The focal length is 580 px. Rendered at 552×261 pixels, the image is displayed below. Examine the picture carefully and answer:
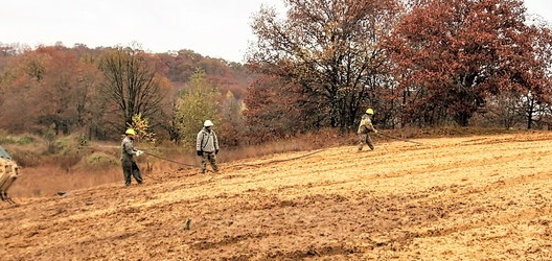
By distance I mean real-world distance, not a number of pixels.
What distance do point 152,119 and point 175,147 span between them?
1433 cm

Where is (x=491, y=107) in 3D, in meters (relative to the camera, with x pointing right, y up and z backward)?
(11.02, 1.21, -28.54)

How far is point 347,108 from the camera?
2982 centimetres

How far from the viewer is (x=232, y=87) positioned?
74748 millimetres

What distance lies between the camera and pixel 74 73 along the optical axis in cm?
5956

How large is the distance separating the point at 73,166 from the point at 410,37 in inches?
797

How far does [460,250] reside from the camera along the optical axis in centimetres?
636

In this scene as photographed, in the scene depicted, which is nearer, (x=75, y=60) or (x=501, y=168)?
(x=501, y=168)

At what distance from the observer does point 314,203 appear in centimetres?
1001

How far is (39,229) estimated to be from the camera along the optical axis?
11.0m

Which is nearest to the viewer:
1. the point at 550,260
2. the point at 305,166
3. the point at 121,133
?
the point at 550,260

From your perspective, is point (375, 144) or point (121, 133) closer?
point (375, 144)

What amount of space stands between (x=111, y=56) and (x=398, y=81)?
32.1 metres

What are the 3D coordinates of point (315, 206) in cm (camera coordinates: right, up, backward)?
(67, -129, -972)

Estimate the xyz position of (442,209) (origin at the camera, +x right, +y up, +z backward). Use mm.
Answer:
(2490, -1177, -8381)

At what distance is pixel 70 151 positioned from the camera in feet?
134

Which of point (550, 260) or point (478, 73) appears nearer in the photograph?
point (550, 260)

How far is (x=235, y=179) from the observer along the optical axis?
48.9ft

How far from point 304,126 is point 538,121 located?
12.0m

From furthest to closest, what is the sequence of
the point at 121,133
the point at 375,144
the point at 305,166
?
the point at 121,133 > the point at 375,144 > the point at 305,166

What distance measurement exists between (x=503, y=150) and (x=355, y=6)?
15.2m

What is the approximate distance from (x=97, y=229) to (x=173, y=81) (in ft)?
233

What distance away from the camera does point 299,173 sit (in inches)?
570
